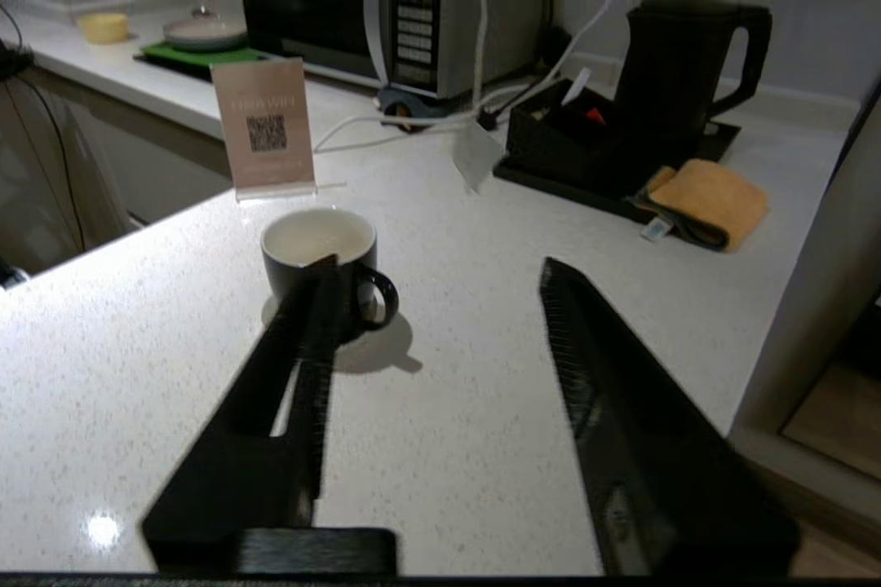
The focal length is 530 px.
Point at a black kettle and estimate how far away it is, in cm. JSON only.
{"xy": [683, 29], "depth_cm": 65.4}
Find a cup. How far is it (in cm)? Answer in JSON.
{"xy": [307, 235], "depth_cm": 45.0}
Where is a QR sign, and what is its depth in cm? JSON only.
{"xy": [267, 129], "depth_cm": 62.0}
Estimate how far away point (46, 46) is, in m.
1.24
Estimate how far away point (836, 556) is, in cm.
116.0
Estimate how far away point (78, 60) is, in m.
1.15
